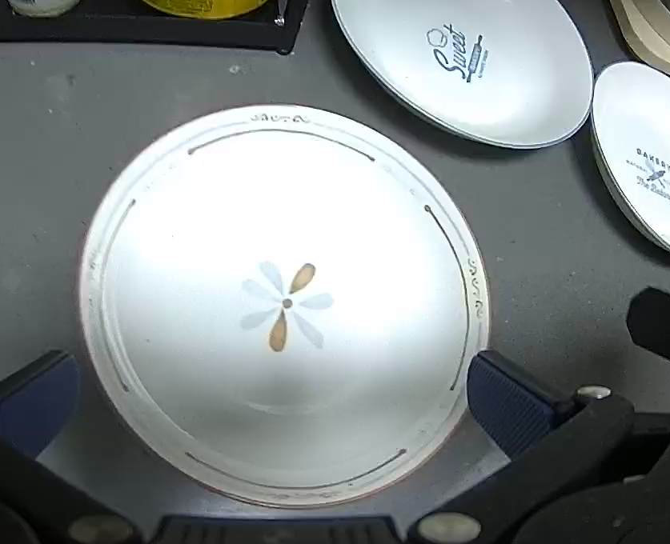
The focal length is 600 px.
(1) Give me the range from the camera to pixel [82, 502]. Measure in centimetres.
Solution: 6.5
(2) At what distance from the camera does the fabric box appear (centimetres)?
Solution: not visible
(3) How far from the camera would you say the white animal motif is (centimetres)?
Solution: not in frame
(4) Could you estimate how far the flower motif is from the camera (centimetres)?
Solution: 28.9
